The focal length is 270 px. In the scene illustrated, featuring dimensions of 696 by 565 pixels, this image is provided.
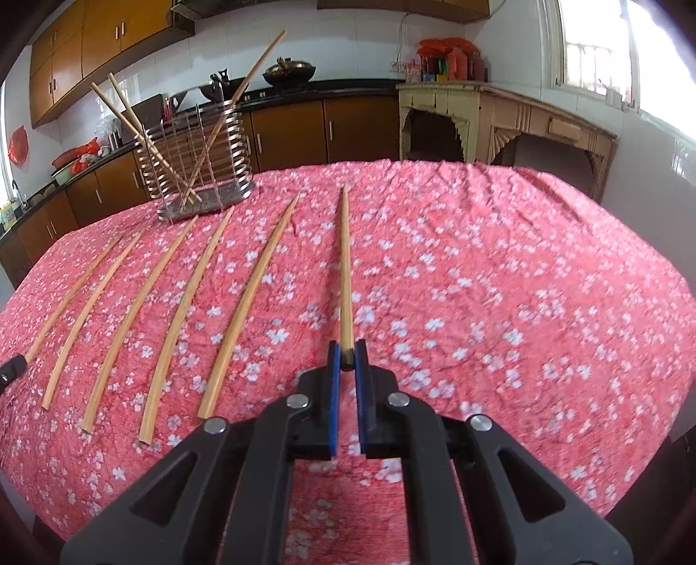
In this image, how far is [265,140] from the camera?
1205 millimetres

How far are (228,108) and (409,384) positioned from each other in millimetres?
323

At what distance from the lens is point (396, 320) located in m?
0.155

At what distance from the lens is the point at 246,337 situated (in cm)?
14.9

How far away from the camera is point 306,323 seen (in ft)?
0.514

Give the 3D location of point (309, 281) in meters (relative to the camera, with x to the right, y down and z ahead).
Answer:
(-0.026, -0.001, 0.185)

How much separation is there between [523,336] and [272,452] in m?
0.152

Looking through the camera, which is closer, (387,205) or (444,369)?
(444,369)

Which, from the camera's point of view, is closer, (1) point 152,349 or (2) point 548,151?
(1) point 152,349

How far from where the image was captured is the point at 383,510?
0.256 ft

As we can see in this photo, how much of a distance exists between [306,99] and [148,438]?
1.427 meters

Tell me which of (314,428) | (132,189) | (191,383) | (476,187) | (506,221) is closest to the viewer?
(314,428)

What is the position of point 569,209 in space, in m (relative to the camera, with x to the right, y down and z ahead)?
(0.333, -0.111, 0.286)

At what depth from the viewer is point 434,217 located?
0.832ft

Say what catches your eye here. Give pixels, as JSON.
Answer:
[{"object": "wire utensil holder", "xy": [198, 161]}]

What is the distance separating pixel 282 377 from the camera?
12.9cm

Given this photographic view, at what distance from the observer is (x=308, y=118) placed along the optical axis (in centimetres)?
117.2

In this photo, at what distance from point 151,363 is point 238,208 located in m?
0.218
